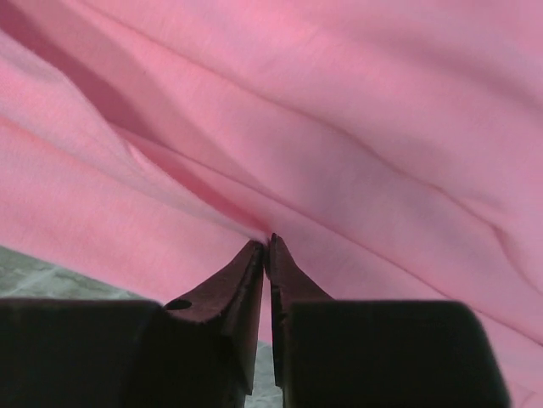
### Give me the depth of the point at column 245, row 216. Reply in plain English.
The distance from the camera to the point at column 245, row 216 comes out to 15.5cm.

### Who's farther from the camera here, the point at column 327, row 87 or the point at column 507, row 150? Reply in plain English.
Comparing the point at column 327, row 87 with the point at column 507, row 150, the object at greater depth is the point at column 507, row 150.

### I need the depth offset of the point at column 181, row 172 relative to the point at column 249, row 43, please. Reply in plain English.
The distance from the camera to the point at column 181, row 172 minus the distance to the point at column 249, row 43 comes out to 2.0cm.

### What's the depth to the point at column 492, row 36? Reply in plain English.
The estimated depth of the point at column 492, row 36 from the camera is 13.5cm.

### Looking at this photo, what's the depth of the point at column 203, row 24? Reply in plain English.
The distance between the lens and the point at column 203, row 24 is 12.0cm.

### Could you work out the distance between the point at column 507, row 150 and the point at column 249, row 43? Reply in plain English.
In the real scene, the point at column 507, row 150 and the point at column 249, row 43 are separated by 12.7cm, point to point.

